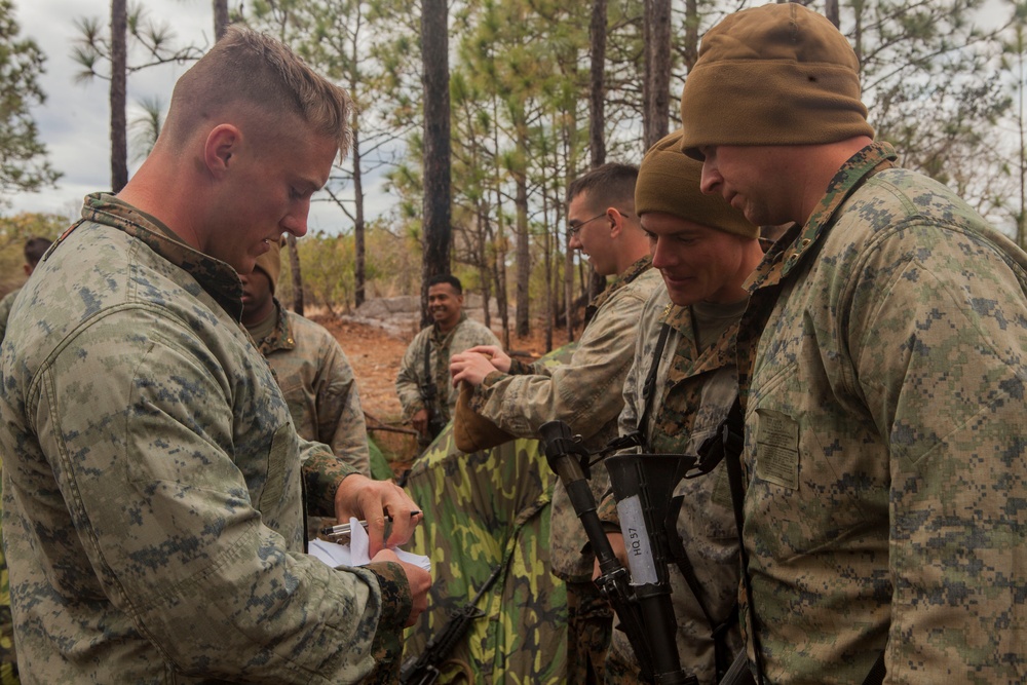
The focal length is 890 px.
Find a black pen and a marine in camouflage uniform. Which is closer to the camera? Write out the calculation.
Black pen: pixel (346, 526), depth ≈ 120.8 cm
Marine in camouflage uniform: pixel (310, 373), depth ≈ 206.6 cm
Depths: 120.8 < 206.6
Closer to the camera: black pen
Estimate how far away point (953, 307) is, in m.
0.918
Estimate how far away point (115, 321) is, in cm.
94.1
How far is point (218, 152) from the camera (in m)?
1.069
